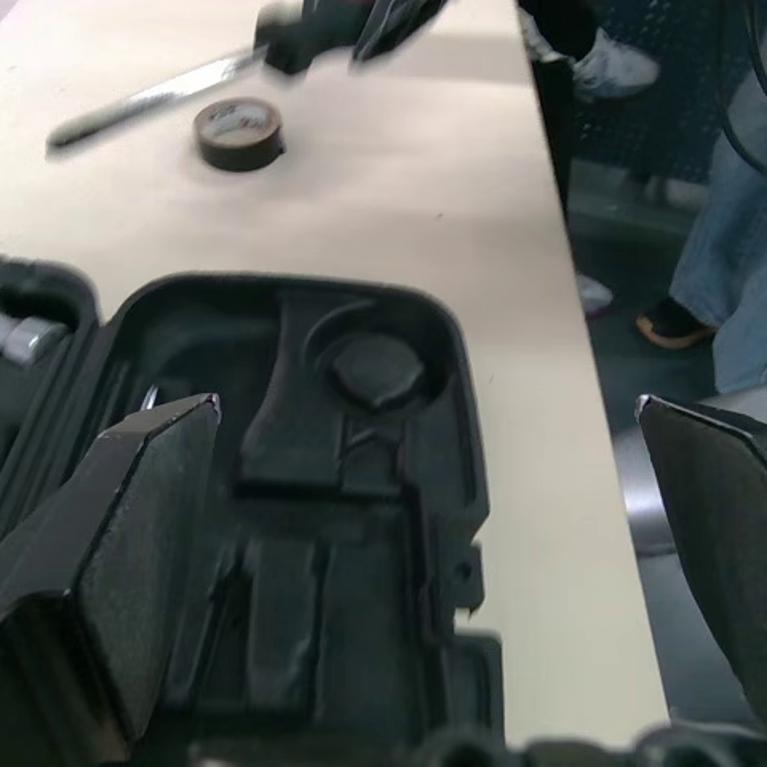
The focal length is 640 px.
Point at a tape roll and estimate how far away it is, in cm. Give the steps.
Pixel: (240, 136)
Endpoints: (196, 139), (280, 130)
Size in the image = √((280 − 196)² + (139 − 130)²) = 84 px
Physical size ≈ 4.8 cm
Distance from the camera = focal length × physical size ÷ size in the image = 640 × 4.8 ÷ 84 = 36.6 cm
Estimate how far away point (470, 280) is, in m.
0.312
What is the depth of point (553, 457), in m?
0.250
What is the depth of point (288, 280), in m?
0.264
